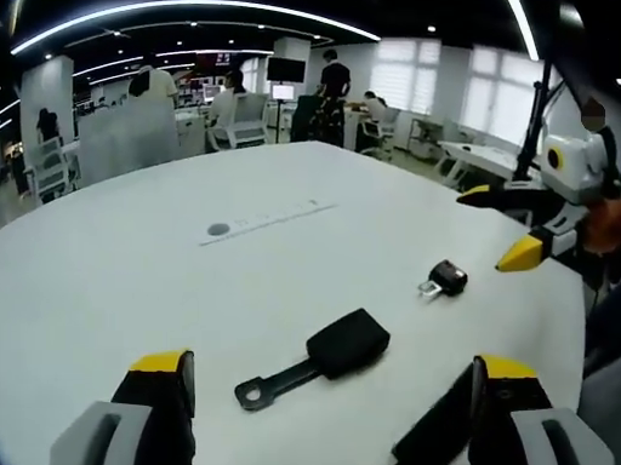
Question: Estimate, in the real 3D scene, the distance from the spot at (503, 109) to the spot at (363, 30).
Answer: About 296.8 centimeters.

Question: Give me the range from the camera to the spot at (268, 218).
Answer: 49.1 centimeters.

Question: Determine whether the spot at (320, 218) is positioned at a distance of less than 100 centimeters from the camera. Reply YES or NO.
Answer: YES

